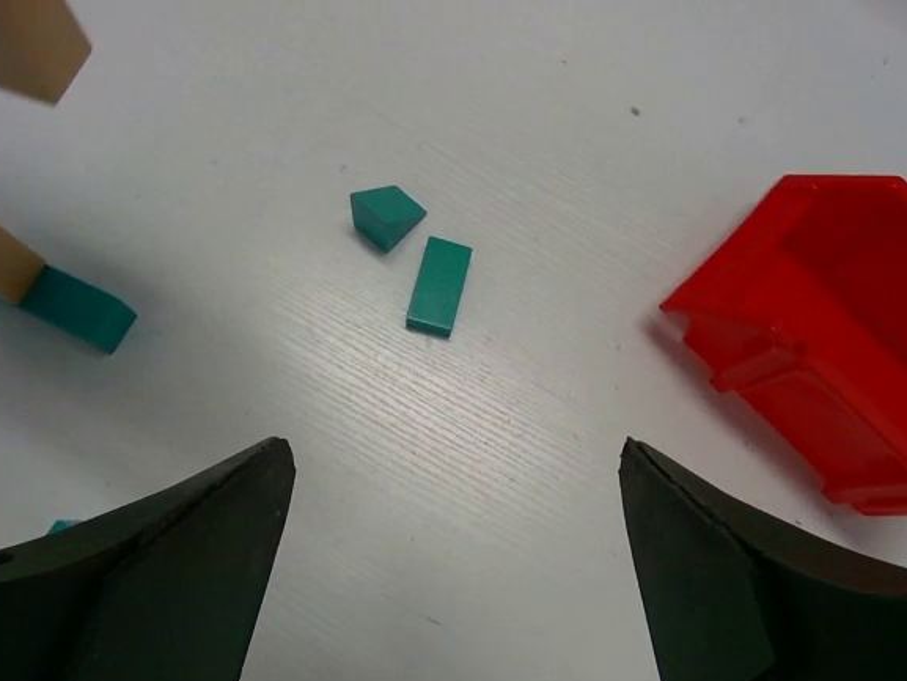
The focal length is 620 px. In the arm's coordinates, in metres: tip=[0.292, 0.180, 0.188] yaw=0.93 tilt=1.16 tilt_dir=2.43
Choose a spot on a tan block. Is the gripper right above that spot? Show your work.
Tan block: pixel (32, 40)
Going straight down, the gripper lands at: (420, 507)
Error right in the picture ≈ -0.118 m
Error up in the picture ≈ 0.113 m
Picture right, in the arm's axes = (cos(yaw), sin(yaw)) = (cos(0.93), sin(0.93)) = (0.598, 0.802)
Picture up, in the arm's axes = (-sin(yaw), cos(yaw)) = (-0.802, 0.598)
Move = error right × picture right + error up × picture up = -0.118 × (0.598, 0.802) + 0.113 × (-0.802, 0.598) = (-0.161, -0.027) m
New position = tip + move = (0.292, 0.180) + (-0.161, -0.027) = (0.131, 0.153) m
Length of the move = √((-0.161)² + (-0.027)²) = 0.163 m
Lined up (within 0.02 m)? 0.163 ≥ 0.02, so no
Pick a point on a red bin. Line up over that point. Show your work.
Red bin: pixel (835, 310)
Going straight down, the gripper lands at: (420, 507)
Error right in the picture ≈ 0.253 m
Error up in the picture ≈ 0.123 m
Picture right, in the arm's axes = (cos(yaw), sin(yaw)) = (cos(0.93), sin(0.93)) = (0.598, 0.802)
Picture up, in the arm's axes = (-sin(yaw), cos(yaw)) = (-0.802, 0.598)
Move = error right × picture right + error up × picture up = 0.253 × (0.598, 0.802) + 0.123 × (-0.802, 0.598) = (0.053, 0.276) m
New position = tip + move = (0.292, 0.180) + (0.053, 0.276) = (0.345, 0.456) m
Length of the move = √(0.053² + 0.276²) = 0.281 m
Already lined up (within 0.02 m)? 0.281 ≥ 0.02, so no
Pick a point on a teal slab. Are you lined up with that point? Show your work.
Teal slab: pixel (434, 305)
Going straight down, the gripper lands at: (420, 507)
Error right in the picture ≈ 0.004 m
Error up in the picture ≈ 0.104 m
Picture right, in the arm's axes = (cos(yaw), sin(yaw)) = (cos(0.93), sin(0.93)) = (0.598, 0.802)
Picture up, in the arm's axes = (-sin(yaw), cos(yaw)) = (-0.802, 0.598)
Move = error right × picture right + error up × picture up = 0.004 × (0.598, 0.802) + 0.104 × (-0.802, 0.598) = (-0.081, 0.065) m
New position = tip + move = (0.292, 0.180) + (-0.081, 0.065) = (0.211, 0.245) m
Length of the move = √((-0.081)² + 0.065²) = 0.104 m
Lined up (within 0.02 m)? 0.104 ≥ 0.02, so no
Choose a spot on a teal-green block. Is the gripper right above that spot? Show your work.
Teal-green block: pixel (384, 213)
Going straight down, the gripper lands at: (420, 507)
Error right in the picture ≈ -0.025 m
Error up in the picture ≈ 0.147 m
Picture right, in the arm's axes = (cos(yaw), sin(yaw)) = (cos(0.93), sin(0.93)) = (0.598, 0.802)
Picture up, in the arm's axes = (-sin(yaw), cos(yaw)) = (-0.802, 0.598)
Move = error right × picture right + error up × picture up = -0.025 × (0.598, 0.802) + 0.147 × (-0.802, 0.598) = (-0.133, 0.068) m
New position = tip + move = (0.292, 0.180) + (-0.133, 0.068) = (0.159, 0.248) m
Length of the move = √((-0.133)² + 0.068²) = 0.149 m
Lined up (within 0.02 m)? 0.149 ≥ 0.02, so no
